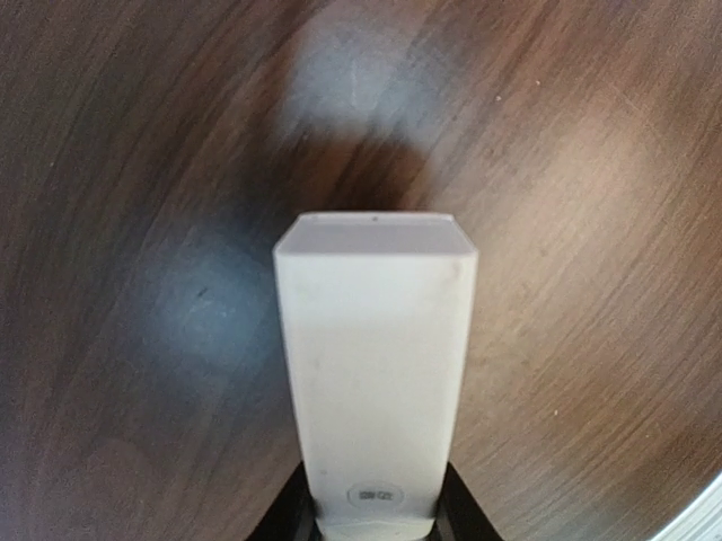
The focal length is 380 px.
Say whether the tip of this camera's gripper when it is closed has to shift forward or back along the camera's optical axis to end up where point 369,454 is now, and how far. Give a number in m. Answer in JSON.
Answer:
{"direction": "back", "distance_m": 0.025}

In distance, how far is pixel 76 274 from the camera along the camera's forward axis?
0.087 meters

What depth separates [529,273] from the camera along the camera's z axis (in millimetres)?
92

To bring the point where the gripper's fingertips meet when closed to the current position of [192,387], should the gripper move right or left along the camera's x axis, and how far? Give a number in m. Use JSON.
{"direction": "left", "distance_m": 0.053}

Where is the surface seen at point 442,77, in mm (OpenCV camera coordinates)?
(16, -46, 75)

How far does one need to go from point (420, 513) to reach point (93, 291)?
104 millimetres

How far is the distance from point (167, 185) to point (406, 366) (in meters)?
0.069

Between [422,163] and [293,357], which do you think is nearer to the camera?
[293,357]

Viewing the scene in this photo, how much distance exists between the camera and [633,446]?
11.8 cm

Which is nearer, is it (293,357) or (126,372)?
(293,357)

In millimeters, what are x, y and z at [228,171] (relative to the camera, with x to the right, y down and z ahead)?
(-33, -25, 81)

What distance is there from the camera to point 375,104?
0.254 feet

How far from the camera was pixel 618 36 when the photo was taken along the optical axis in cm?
7.1

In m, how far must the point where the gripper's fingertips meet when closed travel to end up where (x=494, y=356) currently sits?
0.047

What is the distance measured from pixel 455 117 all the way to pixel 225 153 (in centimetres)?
5.3

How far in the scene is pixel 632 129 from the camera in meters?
0.079

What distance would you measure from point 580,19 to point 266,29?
3.02 inches

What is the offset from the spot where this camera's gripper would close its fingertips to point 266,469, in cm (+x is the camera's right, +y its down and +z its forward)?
(-3.5, 0.8, 1.8)

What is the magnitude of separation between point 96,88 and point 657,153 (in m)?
0.151

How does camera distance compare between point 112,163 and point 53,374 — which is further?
point 53,374

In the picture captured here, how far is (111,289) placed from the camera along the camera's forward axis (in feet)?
0.291

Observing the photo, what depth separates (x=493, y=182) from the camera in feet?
0.275

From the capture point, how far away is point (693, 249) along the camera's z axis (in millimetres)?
91

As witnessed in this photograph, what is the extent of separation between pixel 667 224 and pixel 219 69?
0.127 meters

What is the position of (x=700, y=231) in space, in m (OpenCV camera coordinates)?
(0.105, -0.016, 0.089)
